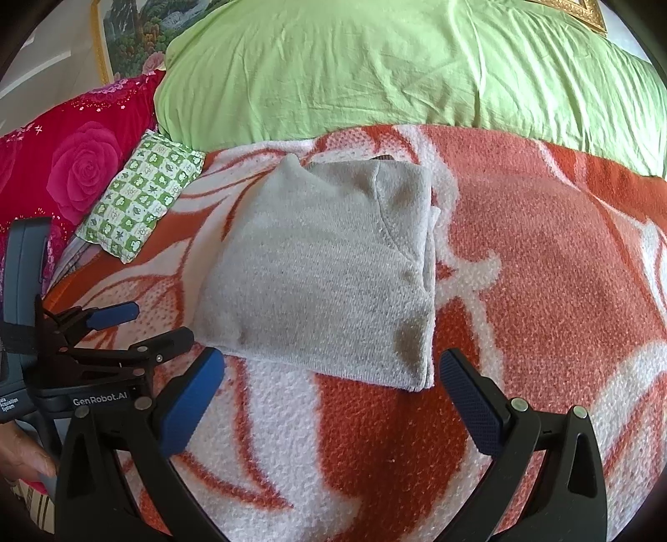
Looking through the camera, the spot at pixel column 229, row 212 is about 420mm away.
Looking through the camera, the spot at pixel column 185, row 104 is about 449mm away.
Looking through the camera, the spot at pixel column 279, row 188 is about 311mm away.
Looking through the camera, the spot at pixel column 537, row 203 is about 249mm away.
